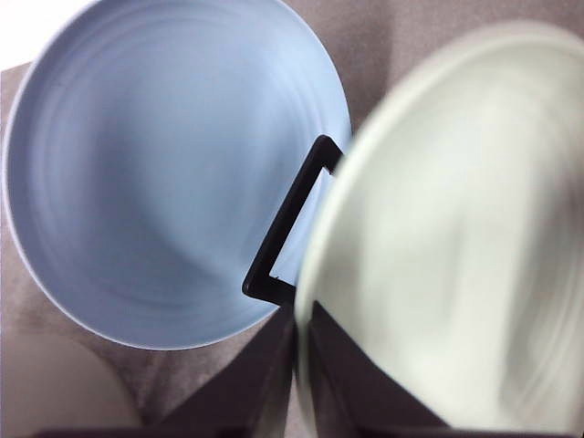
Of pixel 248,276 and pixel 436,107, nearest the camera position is pixel 436,107.
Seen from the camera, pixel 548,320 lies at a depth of 7.2 inches.
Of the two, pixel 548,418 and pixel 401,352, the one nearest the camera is pixel 401,352.
